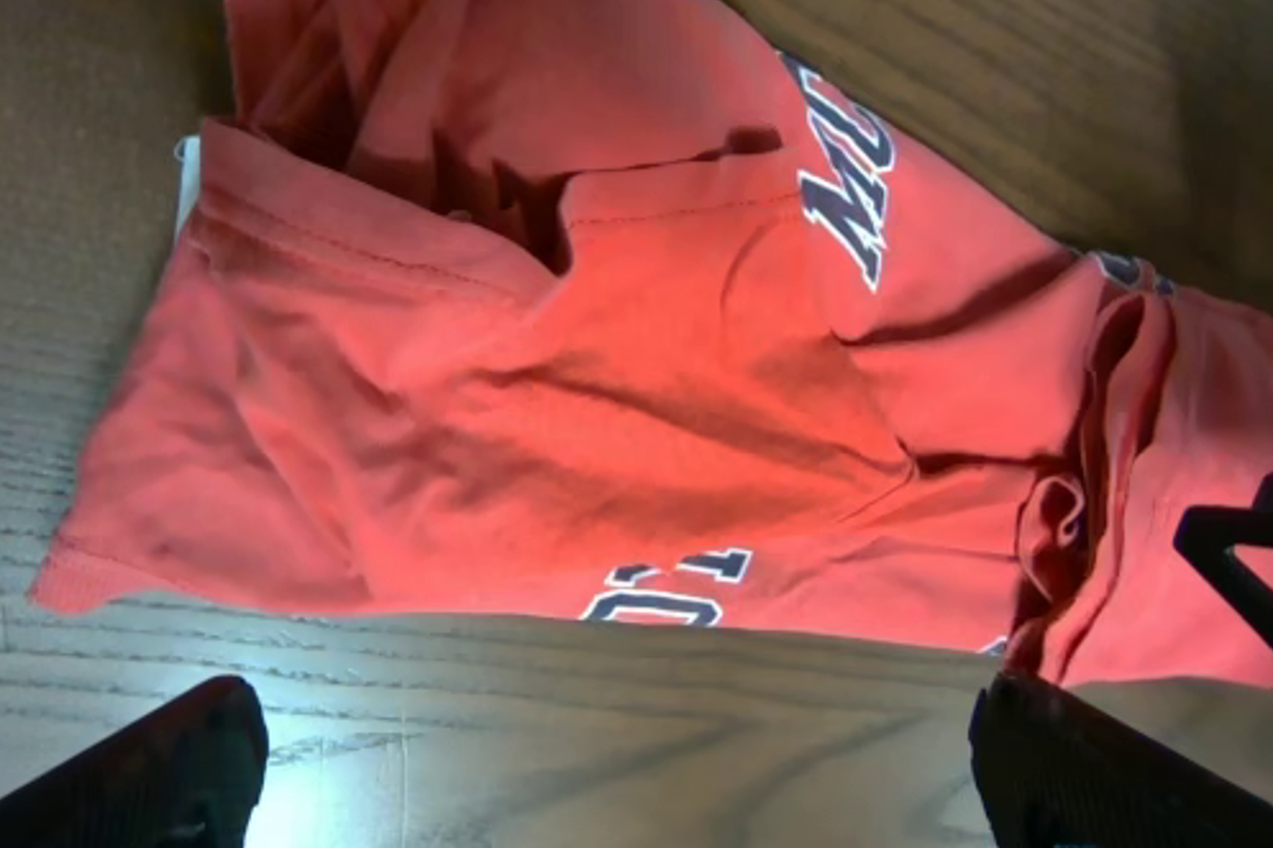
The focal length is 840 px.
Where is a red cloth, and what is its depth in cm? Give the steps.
Position in the image: (610, 347)
Endpoints: (710, 622), (751, 29)
Span in pixels = sqrt((751 - 710)**2 + (622 - 29)**2) = 594 px
Actual span ~ 17.4 cm
Depth = focal length * actual span / span in pixels = 840 * 17.4 / 594 = 24.6 cm
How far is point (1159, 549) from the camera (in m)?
0.32
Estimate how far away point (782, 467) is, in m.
0.25
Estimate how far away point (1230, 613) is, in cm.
34.3
